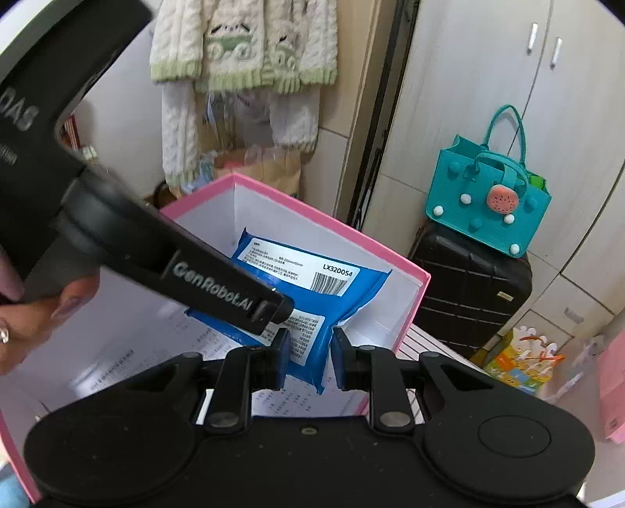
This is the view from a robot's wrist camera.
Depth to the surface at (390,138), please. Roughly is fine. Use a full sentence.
In camera coordinates, the surface at (390,138) has a depth of 80 centimeters.

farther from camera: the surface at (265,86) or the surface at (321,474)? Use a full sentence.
Between the surface at (265,86) and the surface at (321,474), the object deeper in the scene is the surface at (265,86).

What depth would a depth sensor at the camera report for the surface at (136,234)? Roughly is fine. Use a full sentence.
From the viewpoint of this photo, the surface at (136,234) is 6 centimeters away.

